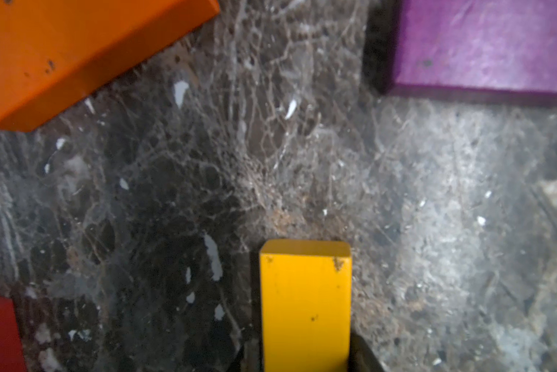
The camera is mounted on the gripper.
> how far left right up down to get on the yellow block at [304, 318]
A) 0.1cm to the right; 2.3cm up
B) 0.1cm to the right; 2.3cm down
A
